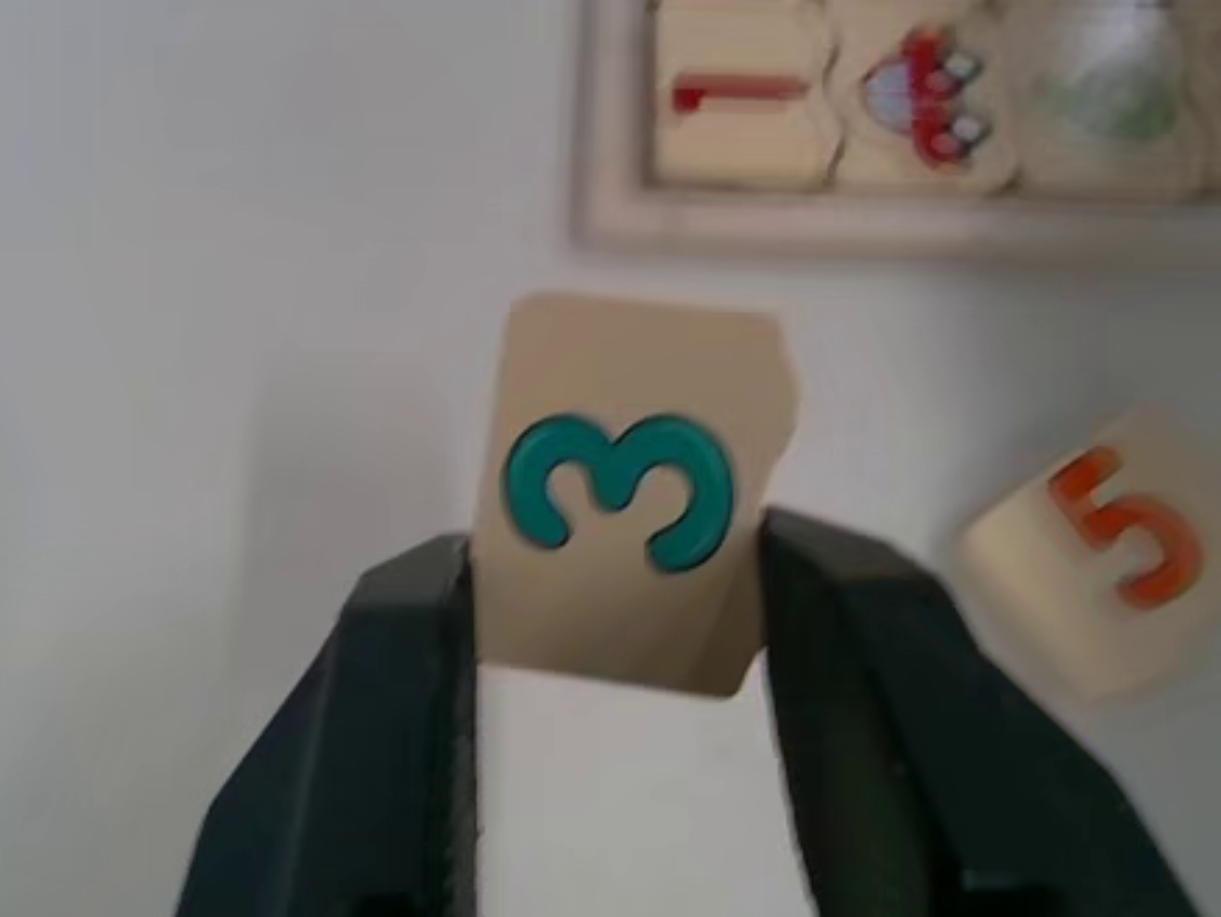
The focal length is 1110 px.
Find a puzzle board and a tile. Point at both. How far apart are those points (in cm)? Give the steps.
Puzzle board: at (910, 15), depth ≈ 17.7 cm
Tile: at (742, 118), depth ≈ 16.9 cm
Offset in the image plane ≈ 3.5 cm
Depth offset = 17.7 - 16.9 = 0.8 cm
Straight-line distance = √(offset in the image plane² + depth offset²) = √(3.5² + 0.8²) = 3.6 cm
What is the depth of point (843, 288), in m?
0.16
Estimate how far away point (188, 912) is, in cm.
6.2
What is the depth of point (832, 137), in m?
0.17
